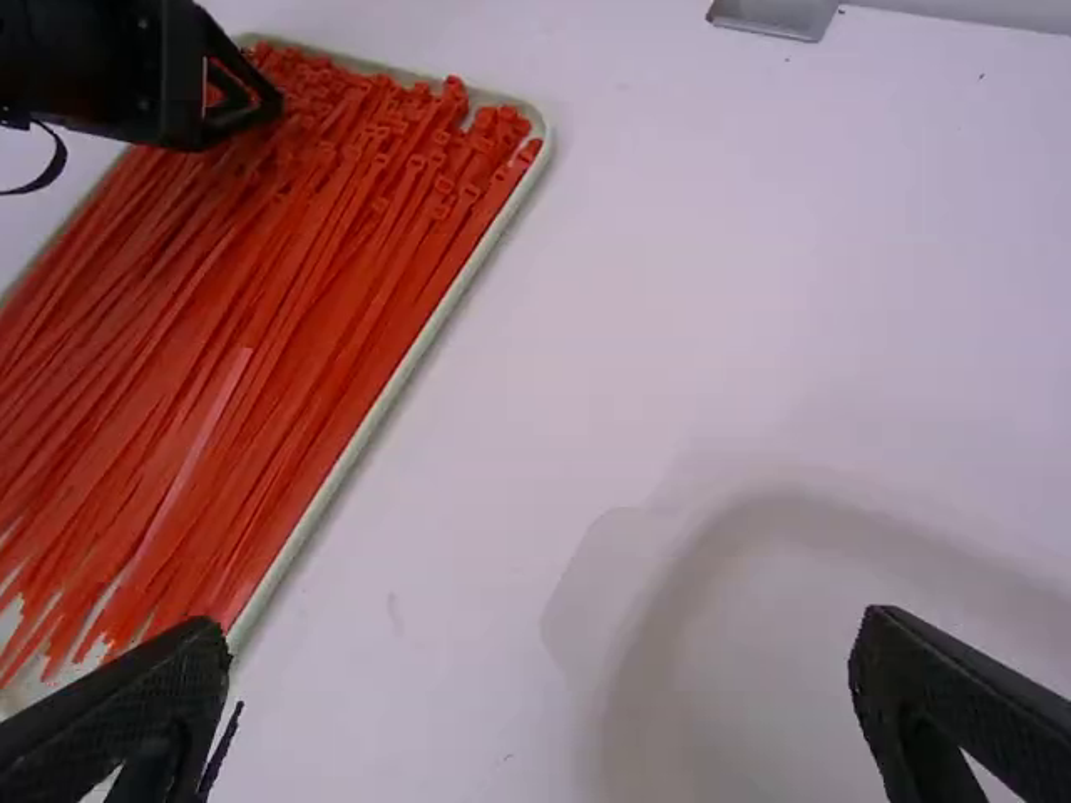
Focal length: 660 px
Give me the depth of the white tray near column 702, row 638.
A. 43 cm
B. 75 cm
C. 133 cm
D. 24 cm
D.
